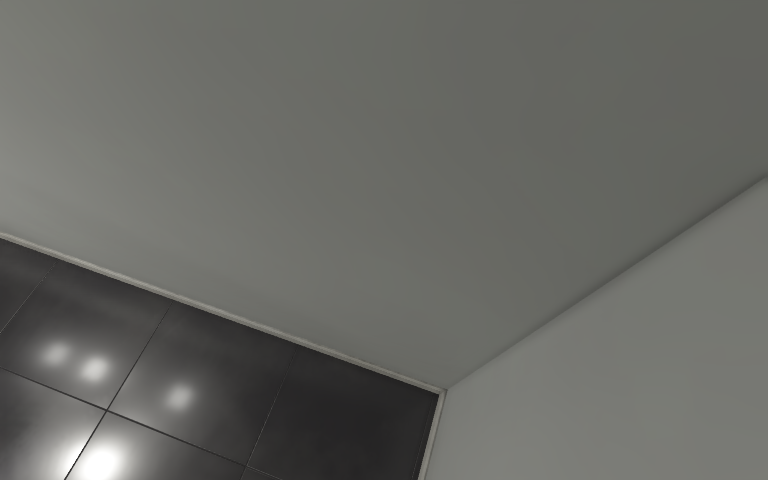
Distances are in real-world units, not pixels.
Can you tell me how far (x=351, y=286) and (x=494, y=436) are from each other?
1.343 feet

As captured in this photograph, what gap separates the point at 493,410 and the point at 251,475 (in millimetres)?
1100

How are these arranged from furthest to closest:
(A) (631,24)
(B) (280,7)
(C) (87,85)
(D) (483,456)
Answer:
(D) (483,456) → (C) (87,85) → (B) (280,7) → (A) (631,24)

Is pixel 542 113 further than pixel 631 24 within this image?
Yes

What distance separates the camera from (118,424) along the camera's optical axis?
60.79 inches

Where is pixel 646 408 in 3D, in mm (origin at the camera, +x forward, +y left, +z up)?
(358, -237, -152)

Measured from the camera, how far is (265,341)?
1706 mm

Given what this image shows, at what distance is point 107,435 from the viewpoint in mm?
1526

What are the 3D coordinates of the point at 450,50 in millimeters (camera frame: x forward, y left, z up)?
(300, -50, 143)

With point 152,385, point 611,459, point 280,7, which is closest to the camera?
point 280,7

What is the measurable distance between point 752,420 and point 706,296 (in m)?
0.106

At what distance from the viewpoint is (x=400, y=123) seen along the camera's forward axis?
1.258 feet

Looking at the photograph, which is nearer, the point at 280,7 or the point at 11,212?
the point at 280,7

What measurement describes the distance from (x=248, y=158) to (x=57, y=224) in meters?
1.149

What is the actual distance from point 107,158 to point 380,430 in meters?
1.333

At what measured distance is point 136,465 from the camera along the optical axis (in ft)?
4.871

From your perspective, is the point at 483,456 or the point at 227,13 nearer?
the point at 227,13

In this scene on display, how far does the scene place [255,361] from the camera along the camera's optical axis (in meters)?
1.667

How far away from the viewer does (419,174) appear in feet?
1.451

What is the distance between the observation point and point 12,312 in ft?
5.666

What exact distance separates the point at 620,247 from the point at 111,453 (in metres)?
1.850

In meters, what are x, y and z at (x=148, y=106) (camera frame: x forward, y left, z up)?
(0.503, 0.298, 0.169)

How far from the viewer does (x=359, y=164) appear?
1.518ft
